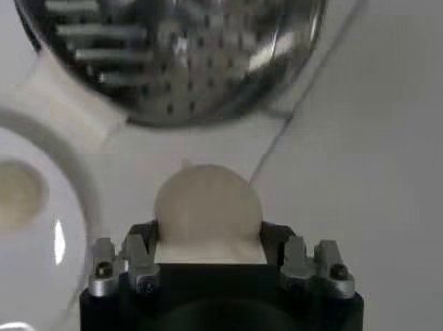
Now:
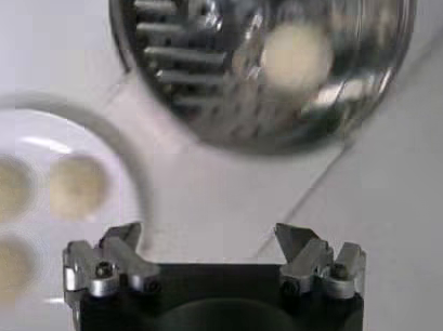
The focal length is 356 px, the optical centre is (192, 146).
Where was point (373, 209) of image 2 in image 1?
hidden
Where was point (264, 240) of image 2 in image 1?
hidden
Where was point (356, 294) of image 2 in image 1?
on the gripper
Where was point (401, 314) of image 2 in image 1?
out of view
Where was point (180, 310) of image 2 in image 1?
on the gripper
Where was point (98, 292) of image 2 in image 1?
on the gripper
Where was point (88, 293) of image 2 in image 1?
on the gripper
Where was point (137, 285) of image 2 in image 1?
on the gripper
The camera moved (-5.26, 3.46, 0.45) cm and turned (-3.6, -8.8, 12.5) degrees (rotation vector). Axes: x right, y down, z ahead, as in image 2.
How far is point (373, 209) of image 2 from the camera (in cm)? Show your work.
Same point in image 1: hidden, so can't triangulate
Depth by eye ≈ 55.5 cm
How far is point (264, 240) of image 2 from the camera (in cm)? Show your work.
Same point in image 1: hidden, so can't triangulate
Depth by eye ≈ 56.1 cm
